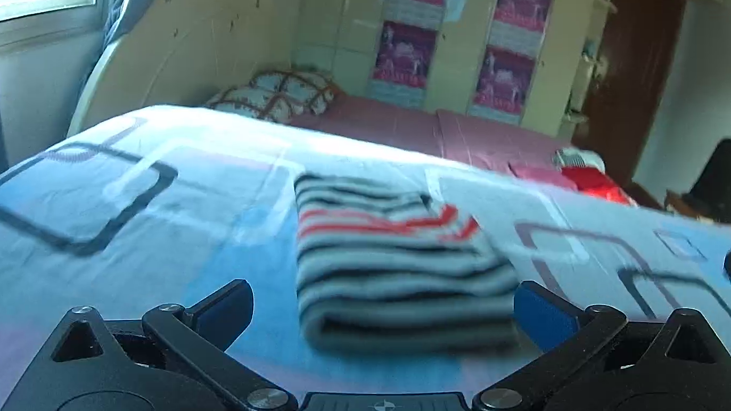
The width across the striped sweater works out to 21.9 cm.
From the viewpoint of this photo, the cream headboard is 137.0 cm away.
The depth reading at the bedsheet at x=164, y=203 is 46.7 cm.
